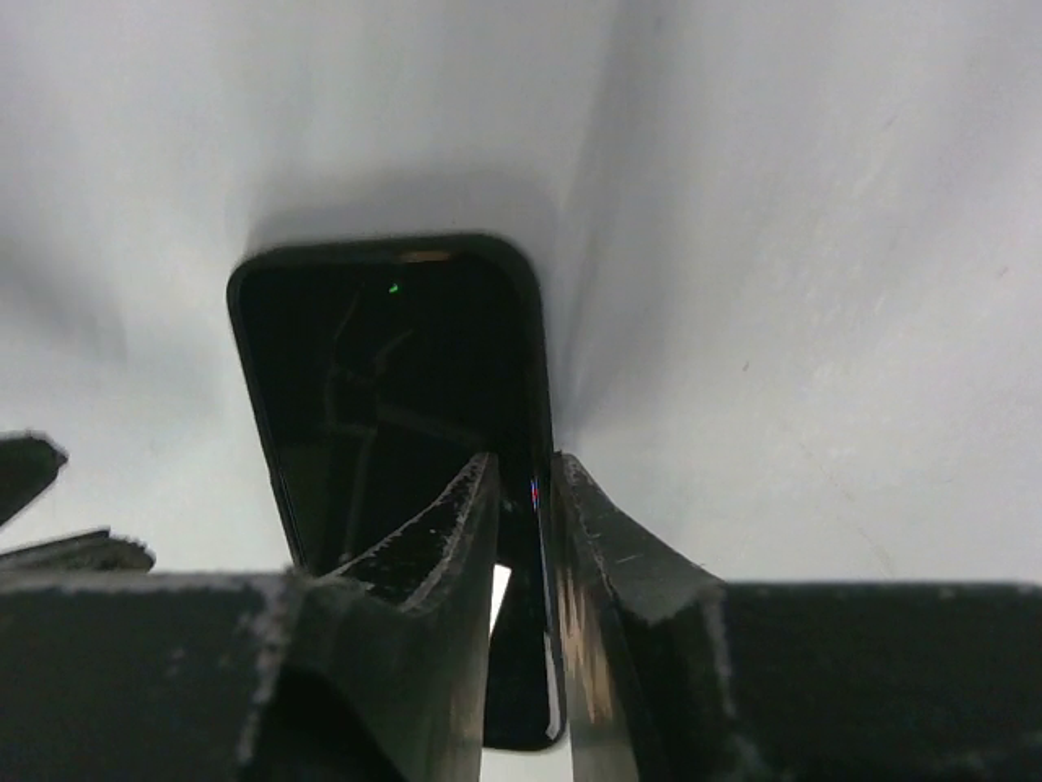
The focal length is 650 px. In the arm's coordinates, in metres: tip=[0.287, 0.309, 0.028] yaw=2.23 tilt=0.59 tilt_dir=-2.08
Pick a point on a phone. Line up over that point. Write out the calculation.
Phone: at (393, 354)
Where the gripper would land: (527, 443)
Error right in the picture ~ -0.035 m
Error up in the picture ~ 0.021 m
Picture right, in the arm's axes = (cos(yaw), sin(yaw)) = (cos(2.23), sin(2.23)) = (-0.612, 0.790)
Picture up, in the arm's axes = (-sin(yaw), cos(yaw)) = (-0.790, -0.612)
Move = error right * picture right + error up * picture up = -0.035 * (-0.612, 0.790) + 0.021 * (-0.790, -0.612) = (0.005, -0.041) m
New position = tip + move = (0.287, 0.309) + (0.005, -0.041) = (0.292, 0.268) m
Length of the move = sqrt(0.005**2 + (-0.041)**2) = 0.041 m
Lined up before moving (within 0.02 m)? 0.041 >= 0.02, so no
